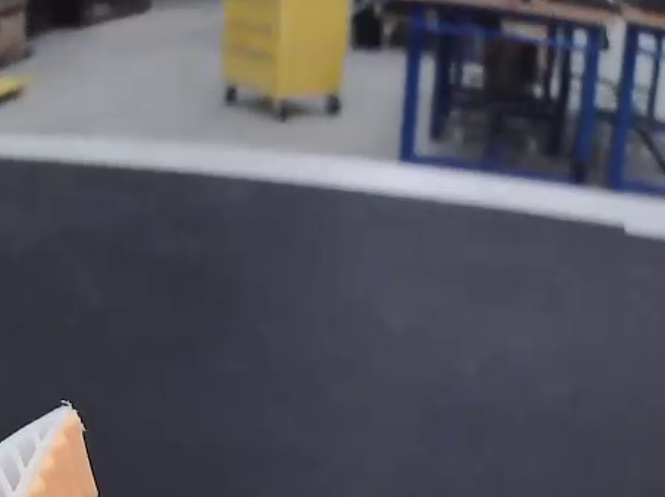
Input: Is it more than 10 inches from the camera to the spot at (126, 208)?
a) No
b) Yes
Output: b
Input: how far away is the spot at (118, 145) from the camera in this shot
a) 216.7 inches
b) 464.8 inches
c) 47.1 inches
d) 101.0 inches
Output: c
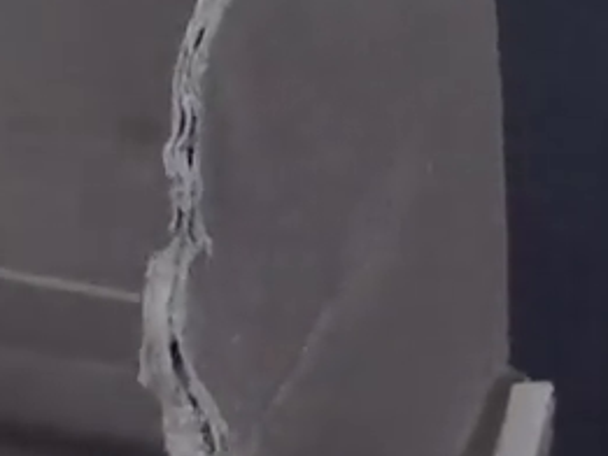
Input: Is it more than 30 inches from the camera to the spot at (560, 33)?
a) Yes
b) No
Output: b
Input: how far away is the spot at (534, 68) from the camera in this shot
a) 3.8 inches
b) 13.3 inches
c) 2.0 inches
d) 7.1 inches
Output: b
